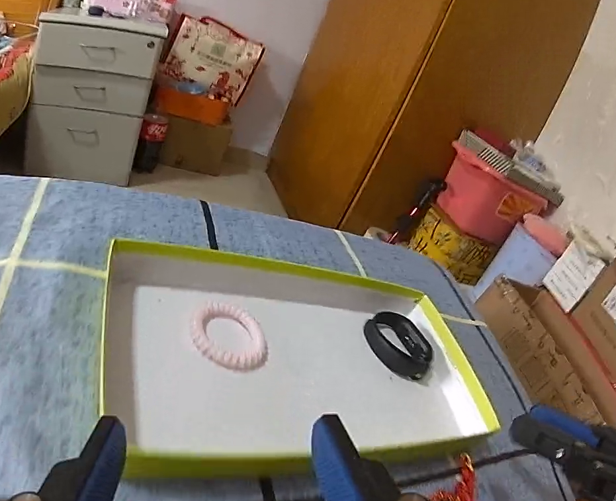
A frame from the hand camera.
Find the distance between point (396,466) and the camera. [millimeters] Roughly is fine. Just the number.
236
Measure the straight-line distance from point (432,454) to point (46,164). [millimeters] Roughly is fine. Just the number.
1394
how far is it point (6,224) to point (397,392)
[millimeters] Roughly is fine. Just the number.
331
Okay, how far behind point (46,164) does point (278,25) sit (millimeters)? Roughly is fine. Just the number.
418
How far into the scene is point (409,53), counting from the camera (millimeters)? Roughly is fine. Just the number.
1025
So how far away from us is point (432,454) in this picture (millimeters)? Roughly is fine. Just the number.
244
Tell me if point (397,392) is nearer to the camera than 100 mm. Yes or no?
no
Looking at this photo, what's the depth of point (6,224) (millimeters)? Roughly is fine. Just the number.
250
